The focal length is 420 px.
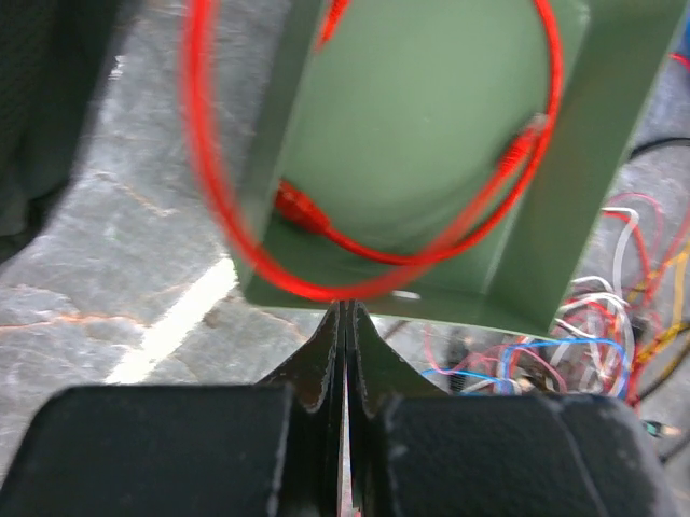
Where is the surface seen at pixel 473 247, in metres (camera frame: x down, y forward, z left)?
(-0.009, 0.279, -0.081)

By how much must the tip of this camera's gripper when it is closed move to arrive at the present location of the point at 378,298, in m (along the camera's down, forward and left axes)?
(0.001, 0.063, -0.016)

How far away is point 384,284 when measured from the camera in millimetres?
244

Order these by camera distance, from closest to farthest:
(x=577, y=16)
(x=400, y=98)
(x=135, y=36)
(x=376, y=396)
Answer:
1. (x=376, y=396)
2. (x=135, y=36)
3. (x=400, y=98)
4. (x=577, y=16)

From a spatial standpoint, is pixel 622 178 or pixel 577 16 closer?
pixel 577 16

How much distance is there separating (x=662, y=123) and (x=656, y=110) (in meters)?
0.014

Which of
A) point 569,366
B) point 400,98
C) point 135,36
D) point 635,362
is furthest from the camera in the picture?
point 635,362

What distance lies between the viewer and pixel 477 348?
1.027 ft

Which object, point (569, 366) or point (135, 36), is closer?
point (135, 36)

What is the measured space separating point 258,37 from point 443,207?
139 millimetres

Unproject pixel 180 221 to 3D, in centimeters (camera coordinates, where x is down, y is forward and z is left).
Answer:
(-1.9, 20.4, 8.2)

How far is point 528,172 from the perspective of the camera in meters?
0.273

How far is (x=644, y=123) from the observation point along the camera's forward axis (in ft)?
1.017

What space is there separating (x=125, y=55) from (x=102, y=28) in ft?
0.085

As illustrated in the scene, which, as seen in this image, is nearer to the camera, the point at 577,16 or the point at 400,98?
the point at 400,98

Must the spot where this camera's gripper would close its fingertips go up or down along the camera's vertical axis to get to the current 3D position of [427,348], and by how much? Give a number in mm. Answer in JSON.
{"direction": "down", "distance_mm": 43}

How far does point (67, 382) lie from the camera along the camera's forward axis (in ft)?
0.679

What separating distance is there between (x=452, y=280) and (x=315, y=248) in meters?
0.100

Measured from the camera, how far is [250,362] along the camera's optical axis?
0.244 m

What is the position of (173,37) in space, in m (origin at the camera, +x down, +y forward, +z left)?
(-0.095, 0.178, 0.076)

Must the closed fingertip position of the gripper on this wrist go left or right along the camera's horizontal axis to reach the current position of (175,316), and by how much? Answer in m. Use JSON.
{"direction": "left", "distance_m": 0.089}

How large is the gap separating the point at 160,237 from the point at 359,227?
104mm

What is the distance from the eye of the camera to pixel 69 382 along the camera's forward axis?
0.681 feet

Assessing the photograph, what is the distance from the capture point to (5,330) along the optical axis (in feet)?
0.619

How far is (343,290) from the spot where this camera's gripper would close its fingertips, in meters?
0.059

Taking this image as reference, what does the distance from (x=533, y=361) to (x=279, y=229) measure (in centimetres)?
23.3

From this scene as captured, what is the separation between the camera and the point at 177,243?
20.7cm
